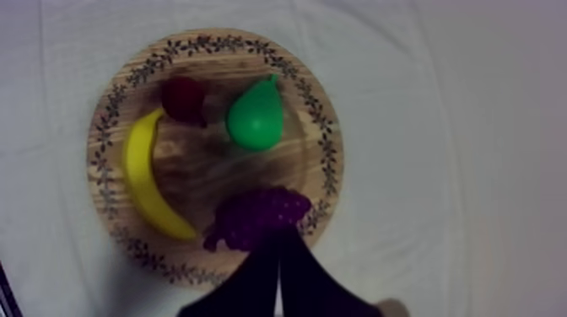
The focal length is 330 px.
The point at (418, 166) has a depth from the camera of 47cm.
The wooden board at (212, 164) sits 37cm from the camera.
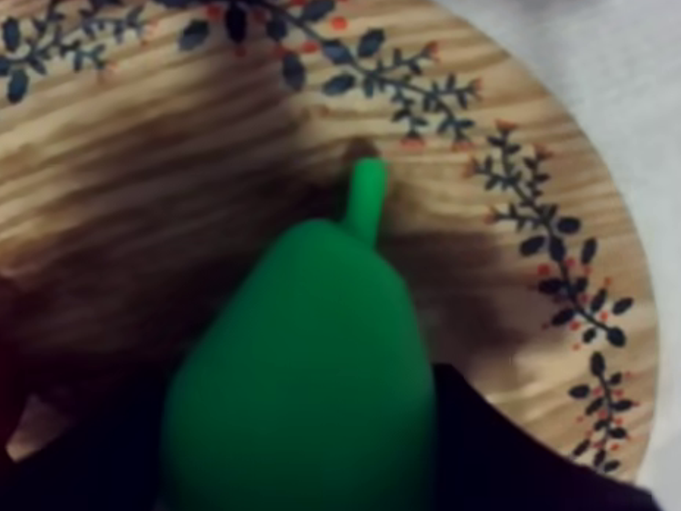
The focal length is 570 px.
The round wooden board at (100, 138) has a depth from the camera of 12cm.
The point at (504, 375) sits 15cm from the camera.
